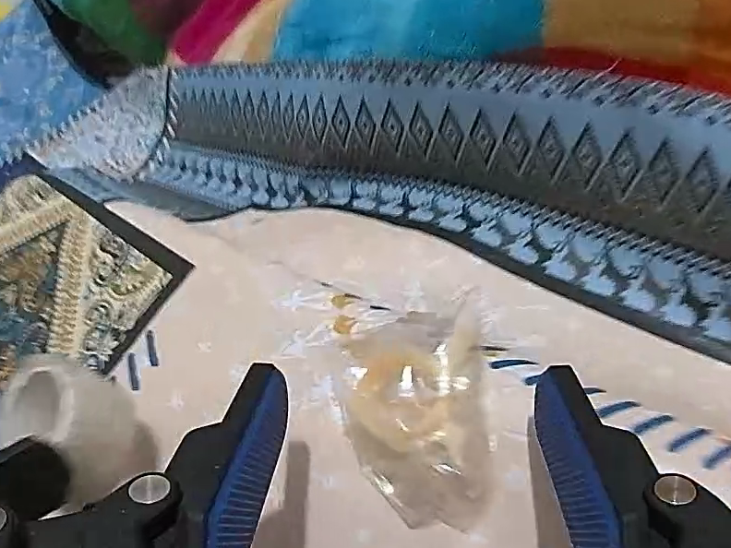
Q1. What's the depth of the plastic wrapper in this frame? Write numbers in words.
A1. Five inches.

